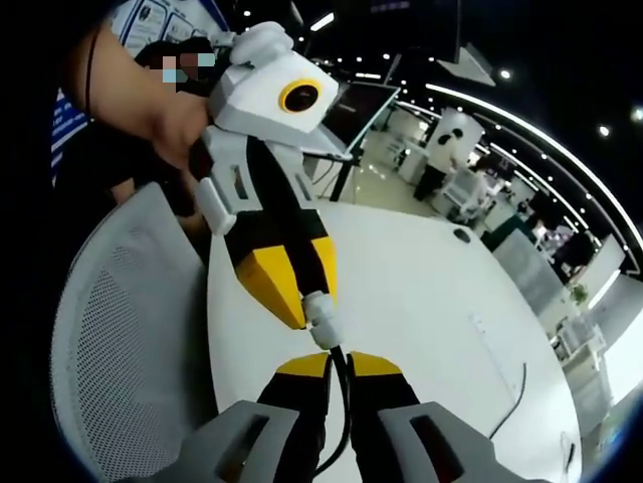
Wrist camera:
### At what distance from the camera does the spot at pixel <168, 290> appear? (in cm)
22.6

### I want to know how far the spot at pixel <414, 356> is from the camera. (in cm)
32.7

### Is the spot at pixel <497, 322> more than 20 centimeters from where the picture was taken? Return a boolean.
True

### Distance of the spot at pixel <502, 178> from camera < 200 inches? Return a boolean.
True

